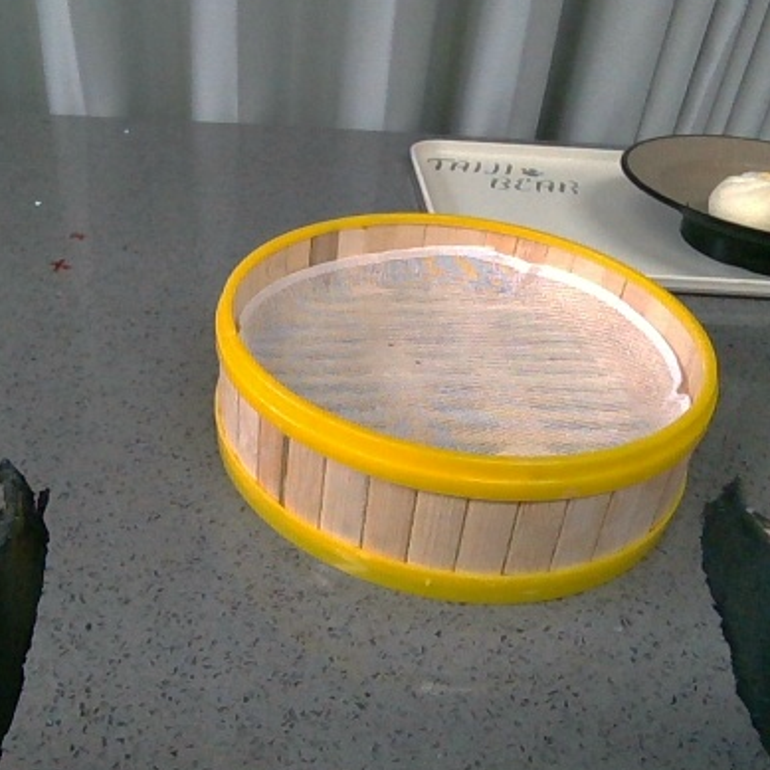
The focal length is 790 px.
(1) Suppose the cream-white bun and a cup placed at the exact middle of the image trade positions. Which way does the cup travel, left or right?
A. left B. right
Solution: B
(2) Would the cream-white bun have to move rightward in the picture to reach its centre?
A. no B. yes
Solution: A
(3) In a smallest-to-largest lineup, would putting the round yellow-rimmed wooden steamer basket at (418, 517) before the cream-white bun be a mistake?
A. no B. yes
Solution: B
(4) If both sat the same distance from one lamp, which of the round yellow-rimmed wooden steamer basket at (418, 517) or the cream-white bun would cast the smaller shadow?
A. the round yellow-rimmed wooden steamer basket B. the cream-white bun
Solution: B
